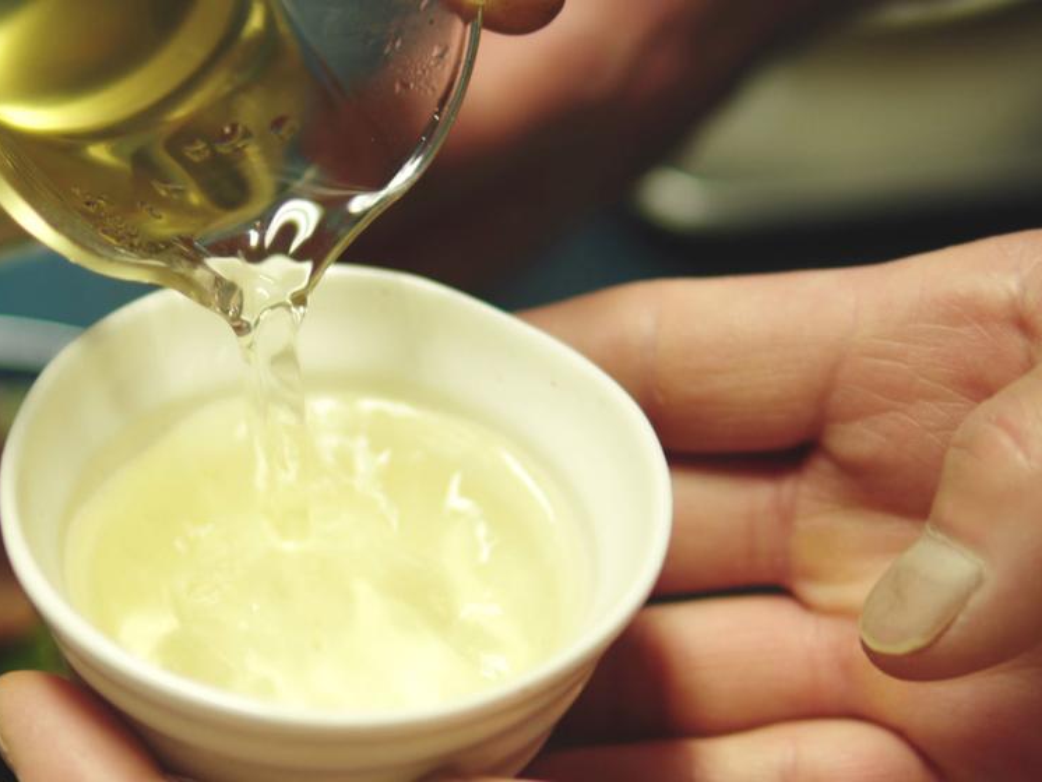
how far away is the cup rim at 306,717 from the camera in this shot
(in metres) Around 0.220 m
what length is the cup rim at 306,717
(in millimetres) Around 70 mm
